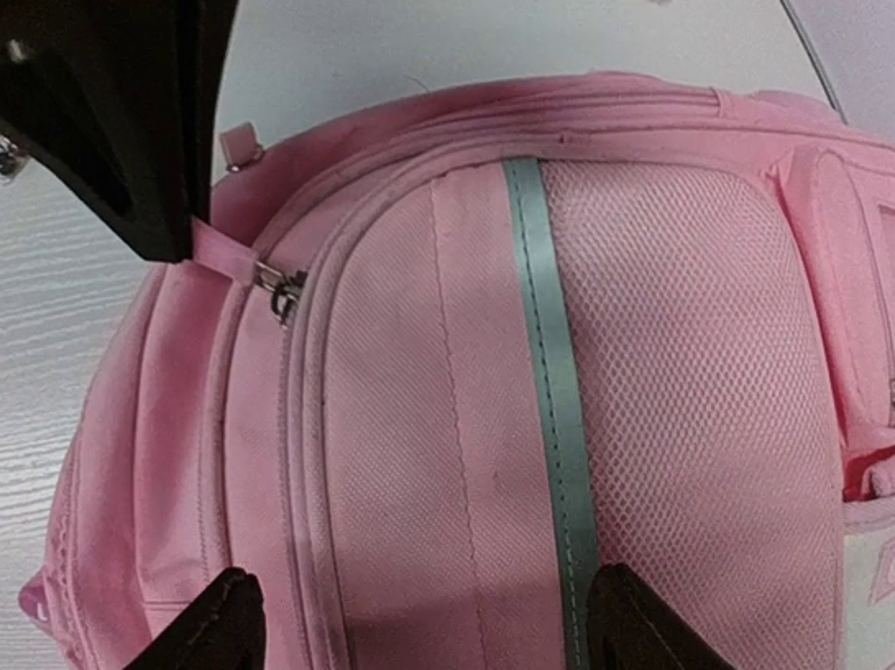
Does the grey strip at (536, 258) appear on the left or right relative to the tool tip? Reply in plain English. Right, no doubt.
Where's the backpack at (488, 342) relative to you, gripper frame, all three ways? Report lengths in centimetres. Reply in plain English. 1.1 centimetres to the right, 2.4 centimetres up and 5.0 centimetres forward, relative to the hand.
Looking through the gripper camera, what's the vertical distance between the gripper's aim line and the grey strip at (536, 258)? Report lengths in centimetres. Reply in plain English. A correction of 4.0 centimetres up.
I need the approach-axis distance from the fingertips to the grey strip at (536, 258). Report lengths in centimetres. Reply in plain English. The grey strip at (536, 258): 6.3 centimetres.
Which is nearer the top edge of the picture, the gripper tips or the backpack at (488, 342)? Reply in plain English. The backpack at (488, 342) is closer to the top edge than the gripper tips.
